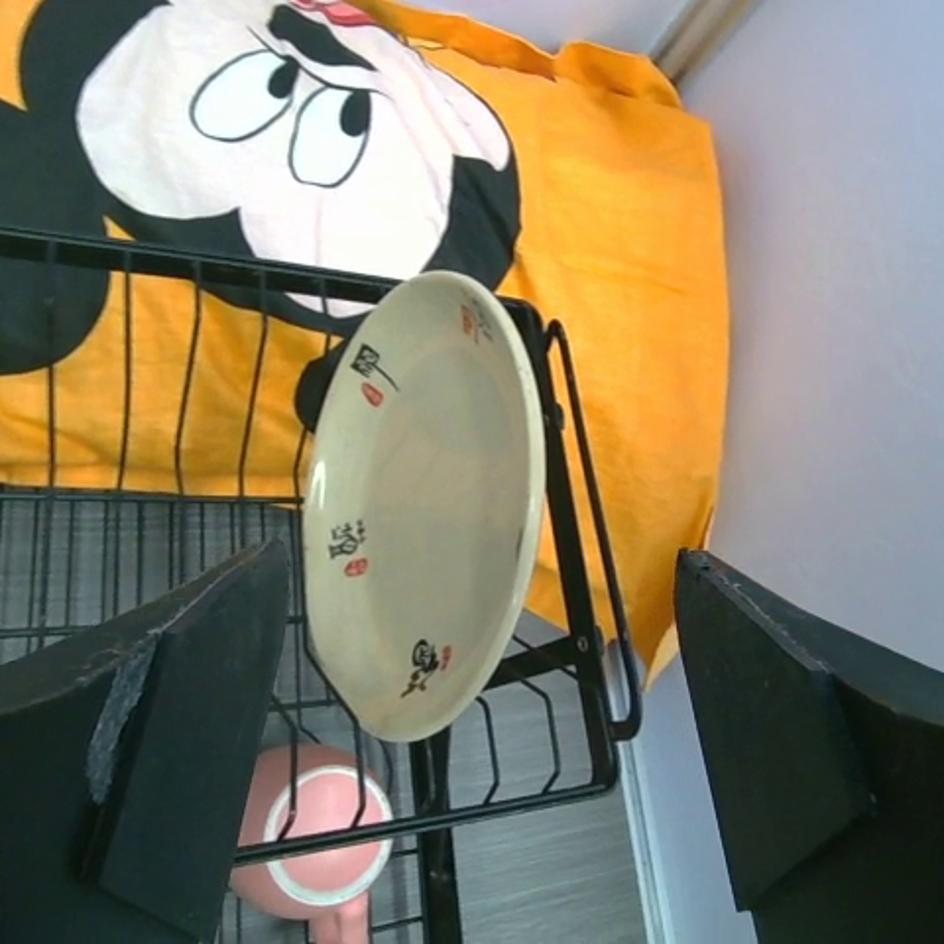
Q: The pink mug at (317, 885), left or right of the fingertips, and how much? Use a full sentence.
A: To line the gripper up with the pink mug at (317, 885), it needs to move 7.2 cm to the left.
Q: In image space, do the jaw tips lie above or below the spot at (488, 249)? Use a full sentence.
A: The jaw tips appear below the spot at (488, 249) in the photo.
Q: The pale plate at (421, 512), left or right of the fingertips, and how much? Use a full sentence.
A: To line the gripper up with the pale plate at (421, 512), it needs to move 2.2 cm to the left.
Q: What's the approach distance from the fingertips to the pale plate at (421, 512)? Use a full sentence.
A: Counting only the direction the gripper points, the pale plate at (421, 512) is ahead of the jaw tips by 7.9 cm.
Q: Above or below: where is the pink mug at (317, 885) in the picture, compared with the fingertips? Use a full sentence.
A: In the picture, the pink mug at (317, 885) is below the fingertips.
